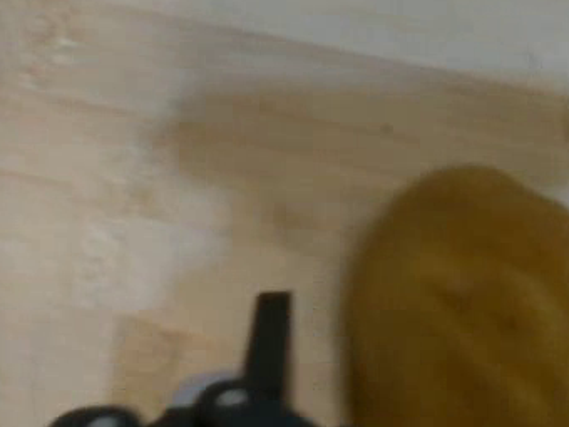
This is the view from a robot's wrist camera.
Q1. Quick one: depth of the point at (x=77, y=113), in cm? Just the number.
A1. 25.2

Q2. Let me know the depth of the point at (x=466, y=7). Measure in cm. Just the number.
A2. 23.7

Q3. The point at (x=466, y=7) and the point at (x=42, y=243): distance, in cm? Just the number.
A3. 11.8

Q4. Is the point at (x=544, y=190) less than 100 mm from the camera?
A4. No.

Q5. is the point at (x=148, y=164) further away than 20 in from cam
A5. No.

